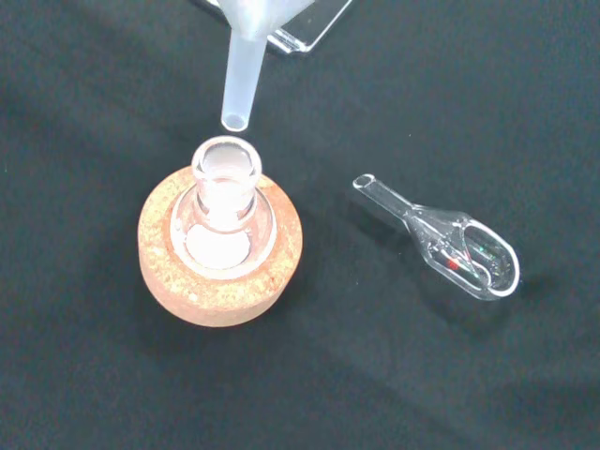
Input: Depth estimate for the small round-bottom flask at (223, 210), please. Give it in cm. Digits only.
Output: 24.5
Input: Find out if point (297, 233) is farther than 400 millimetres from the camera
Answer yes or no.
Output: no
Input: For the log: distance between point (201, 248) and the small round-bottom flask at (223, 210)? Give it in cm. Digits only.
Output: 2.8
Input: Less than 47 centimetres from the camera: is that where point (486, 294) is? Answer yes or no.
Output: yes
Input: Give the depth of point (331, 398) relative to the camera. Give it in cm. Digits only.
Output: 28.3
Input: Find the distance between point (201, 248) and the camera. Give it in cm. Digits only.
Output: 26.4
